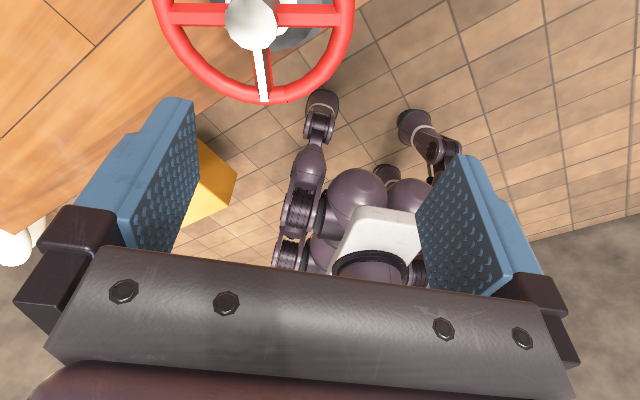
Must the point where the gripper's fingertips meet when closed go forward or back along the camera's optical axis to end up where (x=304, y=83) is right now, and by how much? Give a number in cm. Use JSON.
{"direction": "forward", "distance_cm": 7.8}

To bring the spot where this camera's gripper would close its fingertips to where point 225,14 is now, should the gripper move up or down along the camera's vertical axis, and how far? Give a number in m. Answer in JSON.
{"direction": "up", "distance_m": 0.083}

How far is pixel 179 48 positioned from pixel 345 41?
0.319 ft

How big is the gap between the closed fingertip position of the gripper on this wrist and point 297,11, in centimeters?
10.1

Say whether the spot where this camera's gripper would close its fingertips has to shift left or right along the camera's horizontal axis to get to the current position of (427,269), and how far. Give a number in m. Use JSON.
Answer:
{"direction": "right", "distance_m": 0.042}

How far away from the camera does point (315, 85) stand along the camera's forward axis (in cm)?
20.9

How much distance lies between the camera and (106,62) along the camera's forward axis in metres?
0.28

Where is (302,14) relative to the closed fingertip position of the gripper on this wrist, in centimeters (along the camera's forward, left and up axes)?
(4.8, 1.0, 8.7)

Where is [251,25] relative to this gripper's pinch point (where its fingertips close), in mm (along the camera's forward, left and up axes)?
(45, 37, 80)

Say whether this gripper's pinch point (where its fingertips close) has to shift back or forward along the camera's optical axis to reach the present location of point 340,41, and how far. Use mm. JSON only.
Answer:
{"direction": "forward", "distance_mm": 57}

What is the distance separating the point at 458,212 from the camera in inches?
4.54

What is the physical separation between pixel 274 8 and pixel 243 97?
0.06m

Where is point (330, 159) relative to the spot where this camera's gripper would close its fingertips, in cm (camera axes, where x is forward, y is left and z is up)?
(124.6, -4.3, 15.6)

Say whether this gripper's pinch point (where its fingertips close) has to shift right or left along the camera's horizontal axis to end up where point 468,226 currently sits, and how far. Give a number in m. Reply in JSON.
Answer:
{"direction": "right", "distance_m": 0.048}

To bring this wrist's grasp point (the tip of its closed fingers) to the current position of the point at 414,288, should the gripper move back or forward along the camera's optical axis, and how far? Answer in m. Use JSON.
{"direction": "back", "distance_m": 0.059}

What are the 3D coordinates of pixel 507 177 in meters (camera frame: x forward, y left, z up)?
(1.422, -0.808, 0.097)

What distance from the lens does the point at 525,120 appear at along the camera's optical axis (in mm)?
1210

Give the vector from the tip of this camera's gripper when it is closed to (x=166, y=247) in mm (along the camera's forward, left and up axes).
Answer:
(-23, 50, -29)

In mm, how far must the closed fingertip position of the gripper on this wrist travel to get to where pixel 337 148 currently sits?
1219

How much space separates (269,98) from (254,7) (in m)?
0.06
